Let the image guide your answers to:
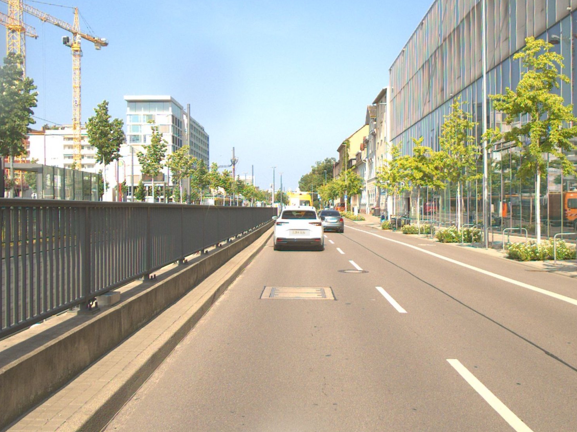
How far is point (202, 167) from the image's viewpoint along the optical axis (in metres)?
60.4

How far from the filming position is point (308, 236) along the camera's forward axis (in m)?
21.9

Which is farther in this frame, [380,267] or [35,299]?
[380,267]

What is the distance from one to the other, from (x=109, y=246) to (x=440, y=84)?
4563cm

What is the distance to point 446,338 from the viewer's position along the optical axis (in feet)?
24.6

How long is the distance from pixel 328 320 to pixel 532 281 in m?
7.06

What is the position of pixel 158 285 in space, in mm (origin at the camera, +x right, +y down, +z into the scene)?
(-1649, 845, 8116)

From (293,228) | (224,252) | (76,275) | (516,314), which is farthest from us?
(293,228)

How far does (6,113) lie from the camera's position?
64.6ft

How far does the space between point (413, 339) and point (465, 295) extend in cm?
429

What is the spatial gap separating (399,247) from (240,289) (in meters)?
13.9

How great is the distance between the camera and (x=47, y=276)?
5.06 m

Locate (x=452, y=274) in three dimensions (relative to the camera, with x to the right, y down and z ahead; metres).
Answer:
(3.85, 1.32, 14.79)

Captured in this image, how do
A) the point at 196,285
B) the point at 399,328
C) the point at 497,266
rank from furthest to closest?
the point at 497,266 > the point at 196,285 > the point at 399,328

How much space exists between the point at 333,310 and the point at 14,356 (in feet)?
19.1

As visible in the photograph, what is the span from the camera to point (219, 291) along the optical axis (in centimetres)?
1081

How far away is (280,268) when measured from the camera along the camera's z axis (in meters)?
15.8

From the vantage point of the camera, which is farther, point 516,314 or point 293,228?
point 293,228

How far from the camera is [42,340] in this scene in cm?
468

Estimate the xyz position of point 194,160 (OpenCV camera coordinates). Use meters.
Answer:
(-7.40, -4.20, 50.33)

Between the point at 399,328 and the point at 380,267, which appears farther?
the point at 380,267

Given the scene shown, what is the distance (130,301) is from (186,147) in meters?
44.3

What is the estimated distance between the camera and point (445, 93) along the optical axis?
4763 centimetres
